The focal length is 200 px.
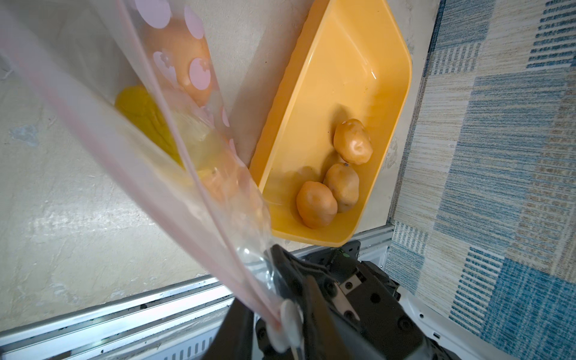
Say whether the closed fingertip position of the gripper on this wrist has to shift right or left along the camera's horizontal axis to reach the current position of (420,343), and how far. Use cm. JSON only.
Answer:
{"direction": "right", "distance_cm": 8.0}

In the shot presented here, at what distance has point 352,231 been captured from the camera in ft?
1.213

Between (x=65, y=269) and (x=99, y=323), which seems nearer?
(x=65, y=269)

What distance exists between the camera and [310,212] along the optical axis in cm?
33.2

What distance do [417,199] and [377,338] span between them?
61.0cm

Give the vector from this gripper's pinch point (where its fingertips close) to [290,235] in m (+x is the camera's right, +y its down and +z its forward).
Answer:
(0.017, 0.032, 0.197)

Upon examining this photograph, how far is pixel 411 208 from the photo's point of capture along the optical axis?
624 millimetres

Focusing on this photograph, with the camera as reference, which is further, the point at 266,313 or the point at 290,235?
the point at 290,235

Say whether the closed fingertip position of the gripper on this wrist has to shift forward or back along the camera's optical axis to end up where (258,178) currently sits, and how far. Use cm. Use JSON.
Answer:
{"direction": "forward", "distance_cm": 15.3}

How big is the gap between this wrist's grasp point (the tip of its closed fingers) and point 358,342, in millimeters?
53

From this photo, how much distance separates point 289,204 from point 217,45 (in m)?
0.247

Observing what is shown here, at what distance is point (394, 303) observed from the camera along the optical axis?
0.136 meters

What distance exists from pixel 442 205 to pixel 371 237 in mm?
211

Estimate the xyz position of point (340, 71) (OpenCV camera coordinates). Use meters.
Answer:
(0.113, -0.176, 0.367)

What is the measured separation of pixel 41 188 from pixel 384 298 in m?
0.306

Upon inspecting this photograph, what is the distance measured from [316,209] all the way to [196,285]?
20.9 centimetres

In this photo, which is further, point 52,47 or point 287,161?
point 287,161

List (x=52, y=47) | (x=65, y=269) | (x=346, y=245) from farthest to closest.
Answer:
(x=346, y=245) → (x=65, y=269) → (x=52, y=47)

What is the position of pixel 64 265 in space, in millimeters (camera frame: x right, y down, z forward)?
(-221, 88, 207)

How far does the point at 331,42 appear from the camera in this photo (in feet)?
1.114

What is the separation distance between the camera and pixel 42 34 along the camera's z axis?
167 mm

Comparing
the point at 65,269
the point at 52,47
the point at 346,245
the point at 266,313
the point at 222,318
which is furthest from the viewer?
the point at 346,245

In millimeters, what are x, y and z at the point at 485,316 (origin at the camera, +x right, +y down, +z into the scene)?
(506, 323, 489)

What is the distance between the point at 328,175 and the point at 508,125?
474 millimetres

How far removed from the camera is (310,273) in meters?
0.136

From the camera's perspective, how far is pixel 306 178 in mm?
373

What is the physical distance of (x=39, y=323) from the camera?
0.206 meters
